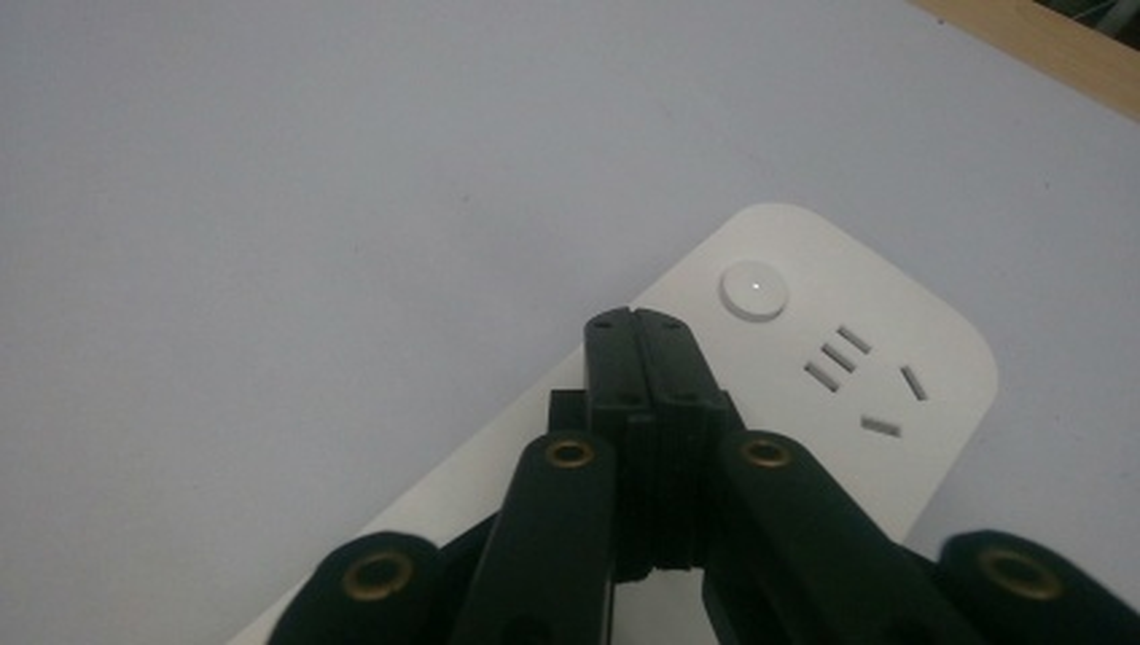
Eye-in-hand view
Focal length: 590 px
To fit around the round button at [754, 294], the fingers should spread 1.5 centimetres.
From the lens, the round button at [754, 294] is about 12.7 centimetres away.
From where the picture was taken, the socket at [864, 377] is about 12.0 centimetres away.
